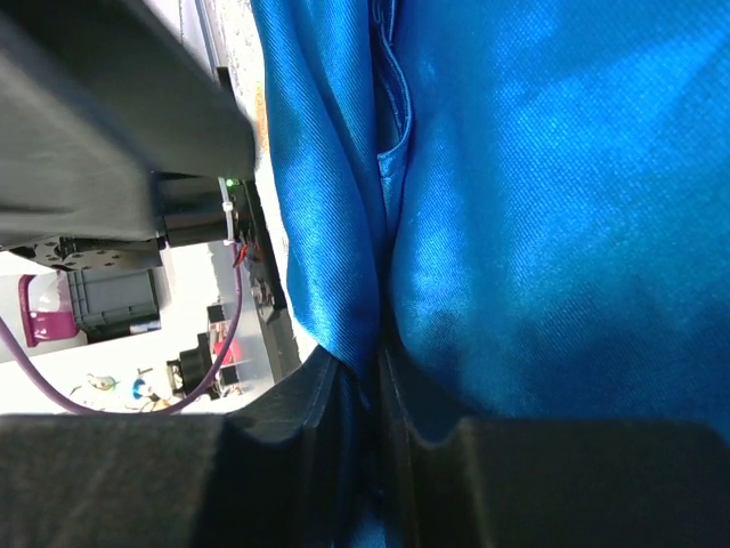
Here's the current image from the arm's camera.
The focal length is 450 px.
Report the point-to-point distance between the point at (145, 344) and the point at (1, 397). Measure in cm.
I get 57.4 cm.
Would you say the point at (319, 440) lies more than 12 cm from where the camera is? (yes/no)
No
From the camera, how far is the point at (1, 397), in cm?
That's 149.7 cm.
